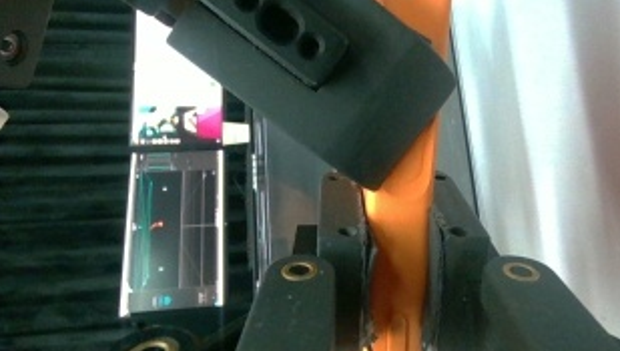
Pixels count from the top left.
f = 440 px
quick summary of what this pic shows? A close-up of black gripper parts around a bright elongated object, with two lit screens against a dark background on the left and a pale silvery surface on the right.
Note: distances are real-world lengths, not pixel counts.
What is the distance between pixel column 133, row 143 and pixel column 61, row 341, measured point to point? 1.02 meters.
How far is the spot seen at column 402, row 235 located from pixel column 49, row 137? 2.37 meters.
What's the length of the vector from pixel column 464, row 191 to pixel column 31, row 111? 2.37 meters.
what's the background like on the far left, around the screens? Dark, ridged or folded-looking surface
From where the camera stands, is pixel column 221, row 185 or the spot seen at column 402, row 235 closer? The spot seen at column 402, row 235.
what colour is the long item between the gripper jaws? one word Orange
